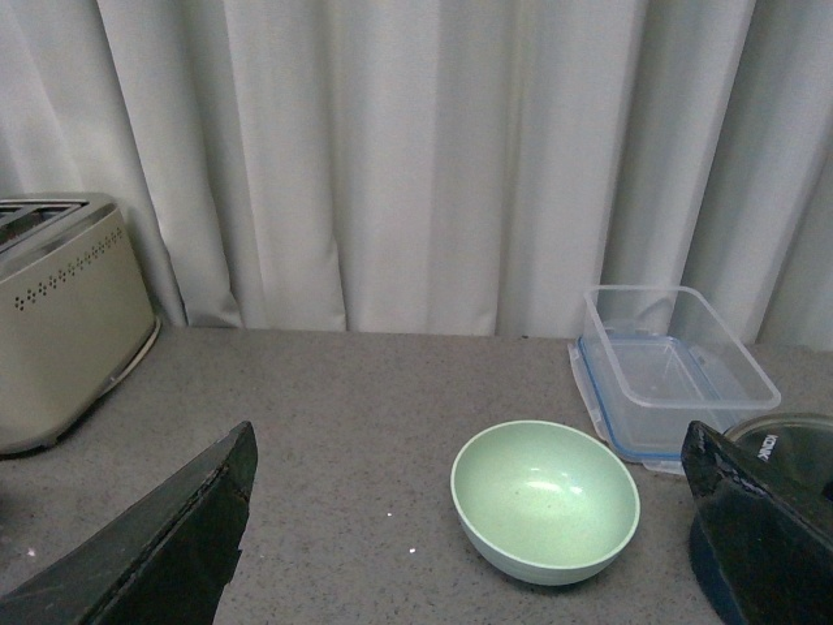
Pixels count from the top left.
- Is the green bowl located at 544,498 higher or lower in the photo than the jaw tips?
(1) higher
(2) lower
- 2
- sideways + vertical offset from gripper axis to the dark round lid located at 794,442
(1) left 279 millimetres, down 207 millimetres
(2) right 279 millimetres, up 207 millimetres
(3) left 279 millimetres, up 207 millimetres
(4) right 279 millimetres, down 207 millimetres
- 4
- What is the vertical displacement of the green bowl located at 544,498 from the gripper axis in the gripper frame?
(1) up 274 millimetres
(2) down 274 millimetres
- 2
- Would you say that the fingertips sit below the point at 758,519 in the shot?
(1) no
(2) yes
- 1
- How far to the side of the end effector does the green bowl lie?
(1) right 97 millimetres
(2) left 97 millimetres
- 1
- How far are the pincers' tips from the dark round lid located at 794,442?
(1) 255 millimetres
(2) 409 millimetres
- 2
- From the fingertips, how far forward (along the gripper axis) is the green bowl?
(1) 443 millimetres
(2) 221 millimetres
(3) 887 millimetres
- 2
